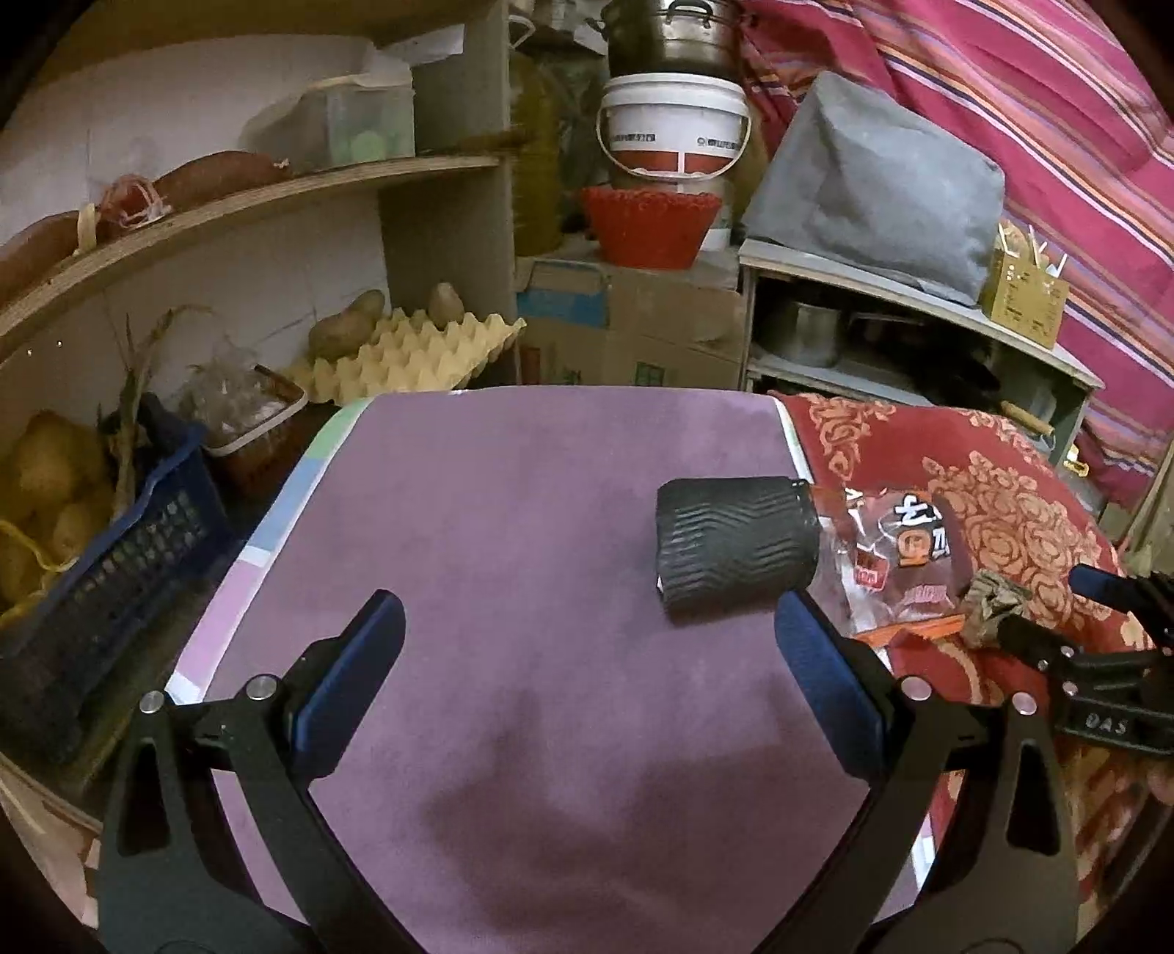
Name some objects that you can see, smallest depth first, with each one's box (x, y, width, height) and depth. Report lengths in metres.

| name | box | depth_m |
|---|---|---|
| black textured cylinder | [656, 477, 164, 138] | 0.187 |
| clear plastic container | [242, 82, 173, 90] | 0.338 |
| brown potato | [308, 305, 69, 57] | 0.553 |
| grey cloth covered box | [744, 71, 261, 235] | 0.559 |
| yellow egg tray | [284, 309, 242, 97] | 0.591 |
| brown potato | [346, 289, 39, 32] | 0.640 |
| brown potato | [427, 283, 38, 46] | 0.641 |
| white plastic bucket | [597, 73, 154, 109] | 0.664 |
| cardboard box | [516, 249, 229, 140] | 0.667 |
| metal cooking pot | [761, 301, 86, 67] | 0.746 |

